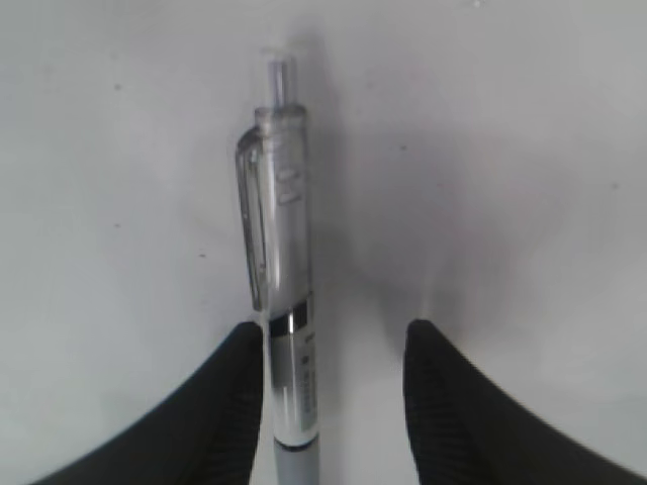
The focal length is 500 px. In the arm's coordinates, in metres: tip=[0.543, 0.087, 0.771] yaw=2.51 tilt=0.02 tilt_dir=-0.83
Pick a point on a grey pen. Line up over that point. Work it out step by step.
Grey pen: at (273, 151)
Spot straight below the gripper: (333, 343)
Gap right in the picture ≈ -0.013 m
Gap up in the picture ≈ 0.050 m
Picture right, in the arm's axes = (cos(yaw), sin(yaw)) = (cos(2.51), sin(2.51)) = (-0.807, 0.590)
Picture up, in the arm's axes = (-sin(yaw), cos(yaw)) = (-0.590, -0.807)
Move = gap right × picture right + gap up × picture up = -0.013 × (-0.807, 0.590) + 0.050 × (-0.590, -0.807) = (-0.019, -0.048) m
Goal = tip + move = (0.543, 0.087) + (-0.019, -0.048) = (0.524, 0.039) m
Distance to move = √((-0.019)² + (-0.048)²) = 0.052 m
Lined up before the move (within 0.02 m)? 0.052 ≥ 0.02, so no
